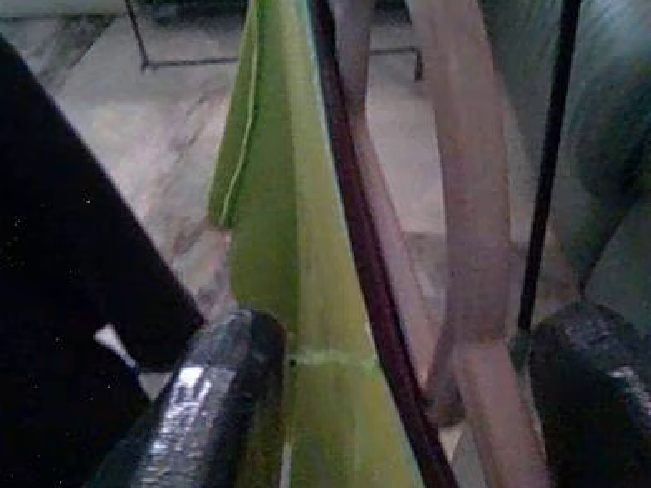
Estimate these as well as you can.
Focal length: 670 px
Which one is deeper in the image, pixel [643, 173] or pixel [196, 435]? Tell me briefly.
Pixel [643, 173] is further.

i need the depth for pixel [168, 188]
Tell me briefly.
Depth: 120.2 centimeters.

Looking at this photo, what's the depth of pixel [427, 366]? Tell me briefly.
9.3 centimeters, roughly.

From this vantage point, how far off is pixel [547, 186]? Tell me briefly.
I'd say 81.6 centimeters.

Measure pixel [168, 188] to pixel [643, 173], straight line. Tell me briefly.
Around 78.4 centimeters, point to point.

